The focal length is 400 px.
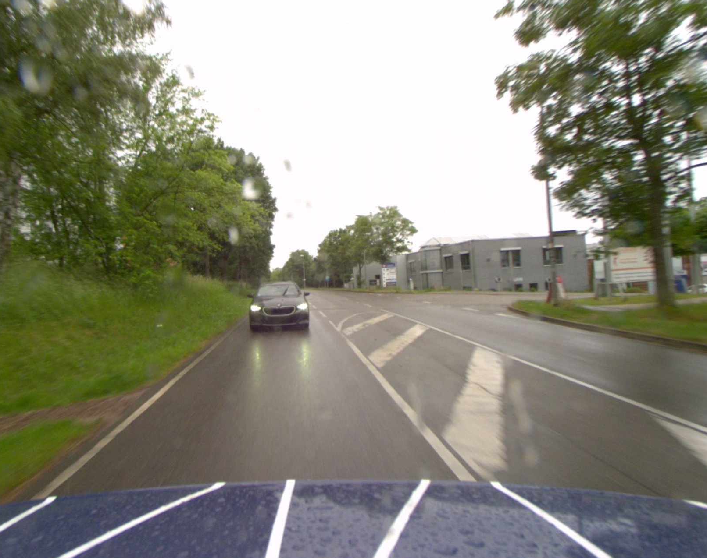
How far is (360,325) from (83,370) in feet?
27.3

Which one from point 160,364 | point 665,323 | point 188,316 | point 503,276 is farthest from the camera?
point 503,276

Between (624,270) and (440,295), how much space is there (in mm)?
11473

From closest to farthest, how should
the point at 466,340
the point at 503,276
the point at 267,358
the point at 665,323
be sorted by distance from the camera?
the point at 267,358
the point at 466,340
the point at 665,323
the point at 503,276

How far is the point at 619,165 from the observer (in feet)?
43.3

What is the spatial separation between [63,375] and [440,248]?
47355 mm

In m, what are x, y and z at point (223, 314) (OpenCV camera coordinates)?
(-6.20, 1.68, 18.02)

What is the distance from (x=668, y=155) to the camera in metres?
9.97

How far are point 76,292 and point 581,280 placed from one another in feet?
157

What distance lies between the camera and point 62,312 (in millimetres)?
9163

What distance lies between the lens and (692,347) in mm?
8363

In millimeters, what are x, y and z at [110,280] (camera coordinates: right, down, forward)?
(-10412, 40, 15609)

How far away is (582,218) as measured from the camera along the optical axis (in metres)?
11.6

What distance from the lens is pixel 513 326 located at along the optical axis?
41.4 ft

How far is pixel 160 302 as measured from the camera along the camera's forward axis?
1618 cm

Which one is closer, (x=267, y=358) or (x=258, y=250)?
(x=267, y=358)

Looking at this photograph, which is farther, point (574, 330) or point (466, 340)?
point (574, 330)

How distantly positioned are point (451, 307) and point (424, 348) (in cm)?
1026

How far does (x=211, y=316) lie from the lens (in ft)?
60.9

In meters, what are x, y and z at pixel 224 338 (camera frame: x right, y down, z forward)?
(-3.85, 1.77, 11.28)

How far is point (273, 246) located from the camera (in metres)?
45.9

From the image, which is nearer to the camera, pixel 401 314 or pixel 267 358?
pixel 267 358

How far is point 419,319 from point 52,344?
442 inches
